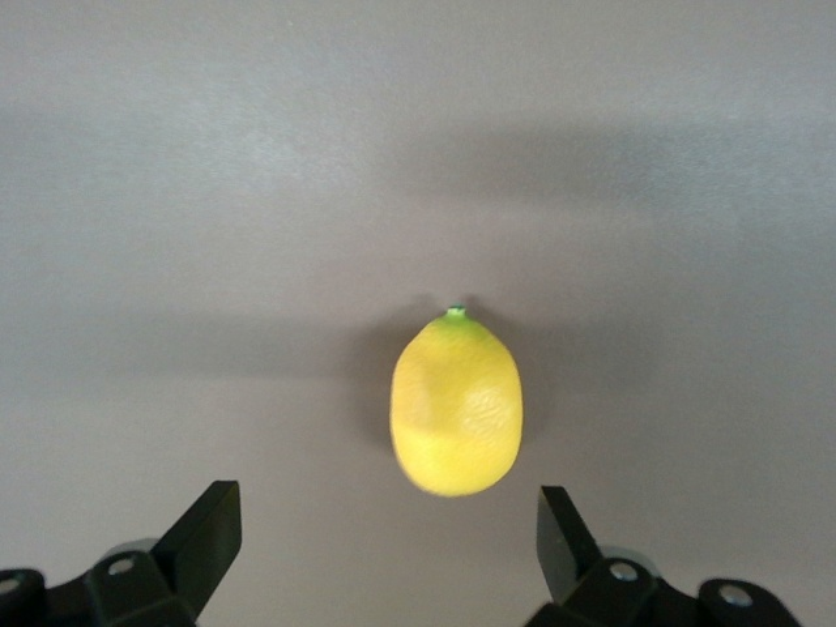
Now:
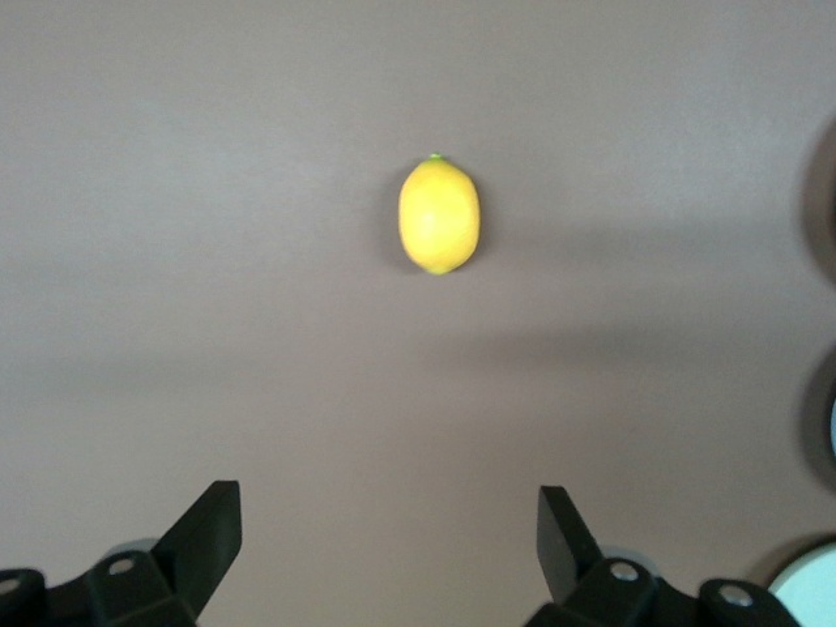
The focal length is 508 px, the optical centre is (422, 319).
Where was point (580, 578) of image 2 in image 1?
on the gripper
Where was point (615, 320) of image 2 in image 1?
[695, 540]
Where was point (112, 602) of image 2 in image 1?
on the gripper
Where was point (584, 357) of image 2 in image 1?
hidden
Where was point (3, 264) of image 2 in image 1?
out of view
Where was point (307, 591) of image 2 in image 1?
out of view
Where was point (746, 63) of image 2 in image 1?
out of view
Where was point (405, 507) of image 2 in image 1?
out of view
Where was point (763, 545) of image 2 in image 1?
out of view
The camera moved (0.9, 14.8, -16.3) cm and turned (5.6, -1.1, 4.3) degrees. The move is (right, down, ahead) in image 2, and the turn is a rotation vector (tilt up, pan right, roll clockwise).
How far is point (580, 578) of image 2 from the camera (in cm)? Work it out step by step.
Same point in image 1: it moves with the camera, so can't triangulate
Estimated depth ≈ 11.3 cm
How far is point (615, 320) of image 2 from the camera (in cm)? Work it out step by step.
Same point in image 1: (695, 540)
Lens distortion: small
Corrected for the turn = (695, 540) rotated by (-5.6, 1.1, -4.3) degrees = (740, 581)
Disparity in y = 581 − 320 = 261 px
Pixels from centre = 581 − 319 = 262 px
Depth = (focal length × move down − pixels from centre × move ahead) / disparity = (508 × 14.8 − 262 × (-16.3)) / 261 = (7518.4 − (-4270.6)) / 261 = 11789 / 261 = 45.2 cm
